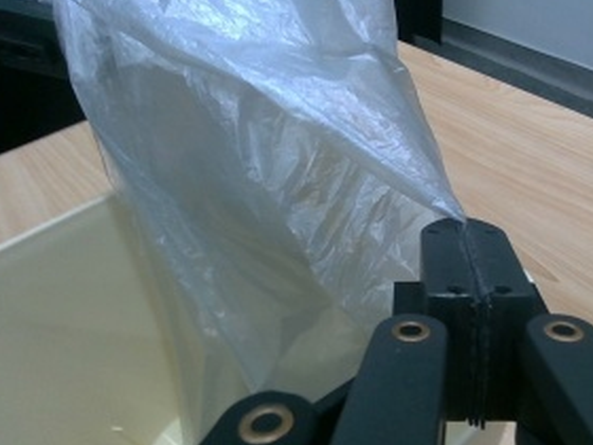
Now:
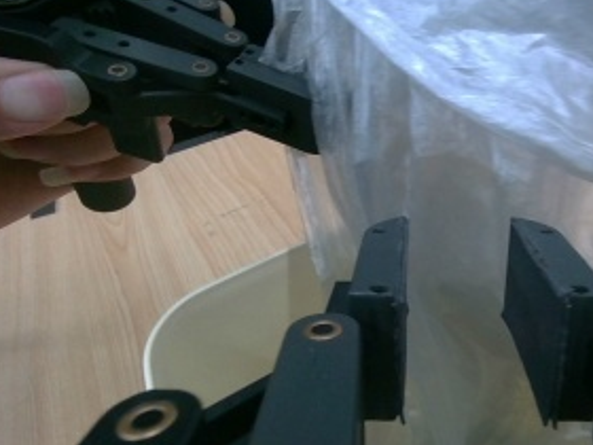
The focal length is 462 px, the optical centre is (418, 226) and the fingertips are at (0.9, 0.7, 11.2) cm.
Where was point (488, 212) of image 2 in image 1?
[232, 125]
